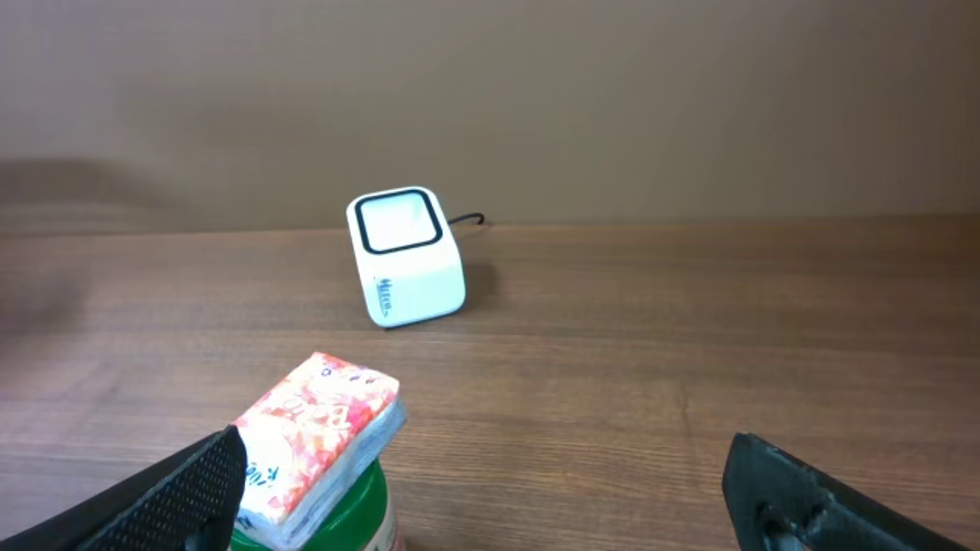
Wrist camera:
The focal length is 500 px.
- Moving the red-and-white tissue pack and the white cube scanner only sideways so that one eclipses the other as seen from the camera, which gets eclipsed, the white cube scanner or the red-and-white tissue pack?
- The white cube scanner.
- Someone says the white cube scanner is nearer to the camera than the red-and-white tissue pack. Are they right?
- No.
